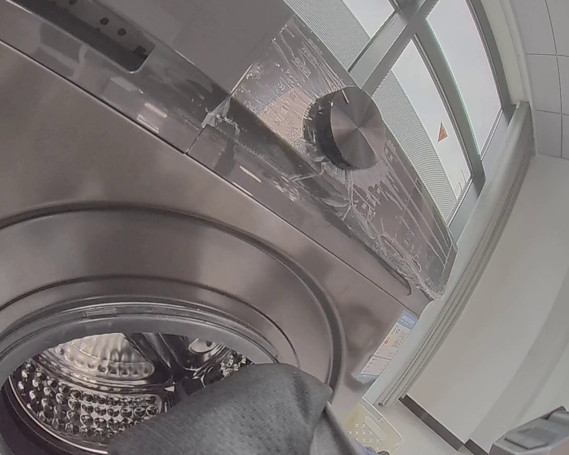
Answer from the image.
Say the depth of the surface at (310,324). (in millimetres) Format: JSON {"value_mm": 240}
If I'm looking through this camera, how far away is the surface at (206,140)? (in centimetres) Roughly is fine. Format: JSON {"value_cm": 14}
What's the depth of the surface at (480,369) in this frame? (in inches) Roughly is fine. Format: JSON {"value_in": 64}
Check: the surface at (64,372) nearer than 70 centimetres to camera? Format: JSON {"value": true}
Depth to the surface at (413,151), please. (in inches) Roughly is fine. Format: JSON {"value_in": 56}
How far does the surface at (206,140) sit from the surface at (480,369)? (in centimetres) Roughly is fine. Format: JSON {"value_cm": 252}
